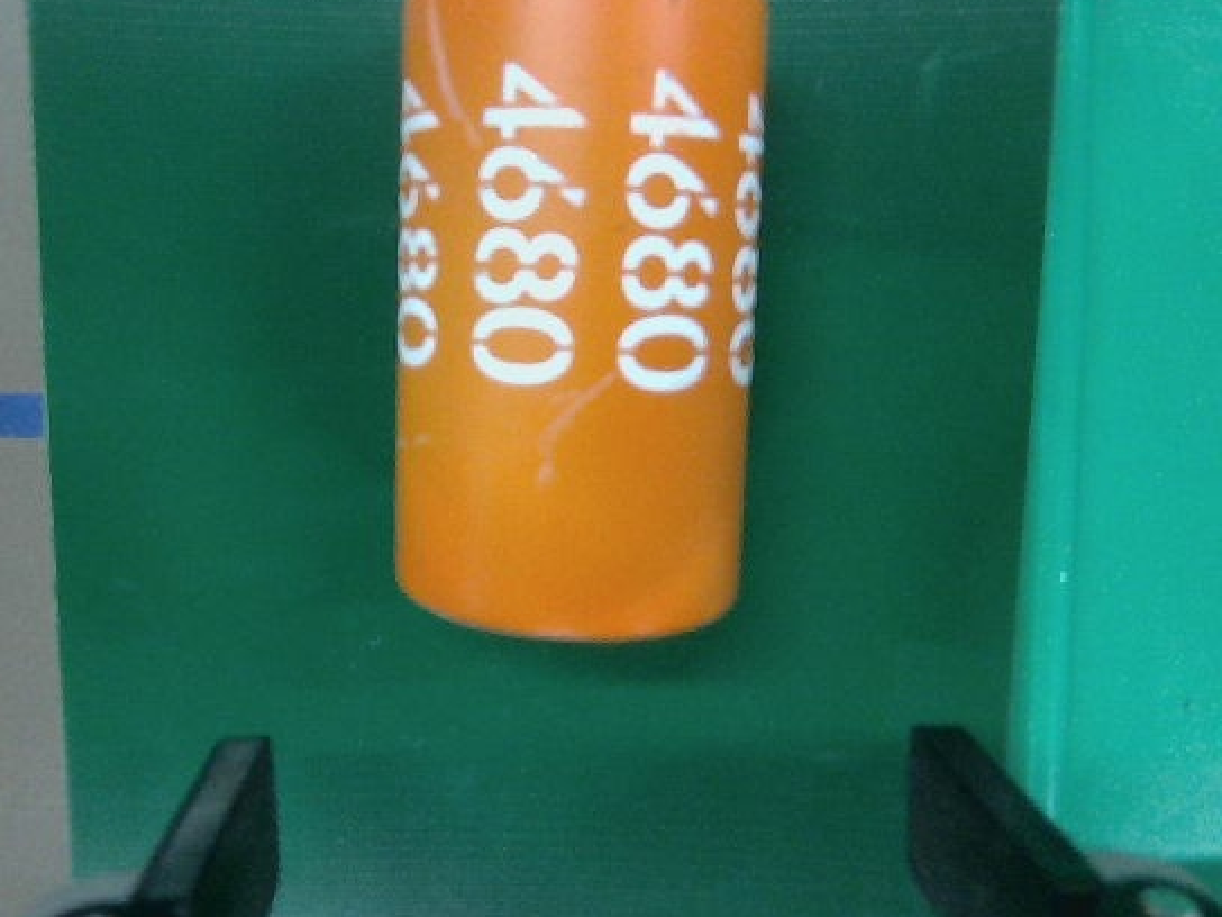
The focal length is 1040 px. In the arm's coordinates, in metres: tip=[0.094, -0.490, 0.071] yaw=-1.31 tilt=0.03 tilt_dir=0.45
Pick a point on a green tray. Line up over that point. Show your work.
Green tray: at (1119, 639)
Spot straight below the gripper: (581, 736)
Gap right in the picture ≈ 0.123 m
Gap up in the picture ≈ -0.007 m, after correcting for the viewing angle (in raw pixels, the point is above the landing spot)
Picture right, in the arm's axes = (cos(yaw), sin(yaw)) = (cos(-1.31), sin(-1.31)) = (0.258, -0.966)
Picture up, in the arm's axes = (-sin(yaw), cos(yaw)) = (0.966, 0.258)
Move = gap right * picture right + gap up * picture up = 0.123 * (0.258, -0.966) + (-0.007) * (0.966, 0.258) = (0.025, -0.121) m
Target = tip + move = (0.094, -0.490) + (0.025, -0.121) = (0.119, -0.611) m
Length of the move = sqrt(0.025^2 + (-0.121)^2) = 0.124 m
Lined up before the move (within 0.02 m)? 0.124 >= 0.02, so no
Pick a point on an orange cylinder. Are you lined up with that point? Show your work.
Orange cylinder: at (580, 194)
Spot straight below the gripper: (581, 736)
Gap right in the picture ≈ -0.002 m
Gap up in the picture ≈ 0.082 m
Picture right, in the arm's axes = (cos(yaw), sin(yaw)) = (cos(-1.31), sin(-1.31)) = (0.258, -0.966)
Picture up, in the arm's axes = (-sin(yaw), cos(yaw)) = (0.966, 0.258)
Move = gap right * picture right + gap up * picture up = -0.002 * (0.258, -0.966) + 0.082 * (0.966, 0.258) = (0.079, 0.023) m
Target = tip + move = (0.094, -0.490) + (0.079, 0.023) = (0.173, -0.467) m
Length of the move = sqrt(0.079^2 + 0.023^2) = 0.082 m
Lined up (within 0.02 m)? 0.082 >= 0.02, so no
